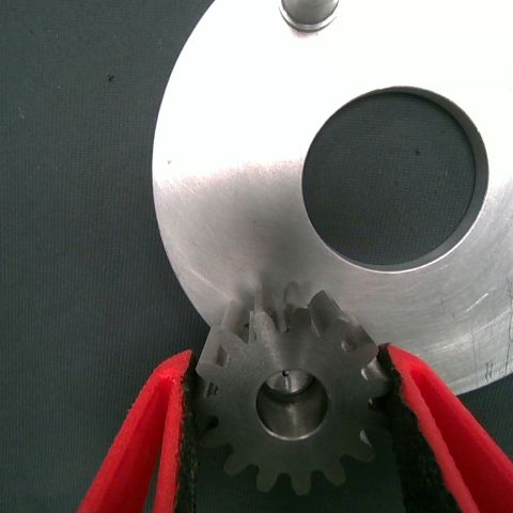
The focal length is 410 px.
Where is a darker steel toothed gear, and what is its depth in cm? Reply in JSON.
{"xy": [310, 410], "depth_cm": 8.8}
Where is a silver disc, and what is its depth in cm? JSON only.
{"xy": [255, 84], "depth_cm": 11.3}
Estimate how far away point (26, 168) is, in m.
0.128
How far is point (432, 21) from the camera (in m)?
0.106
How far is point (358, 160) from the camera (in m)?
0.121
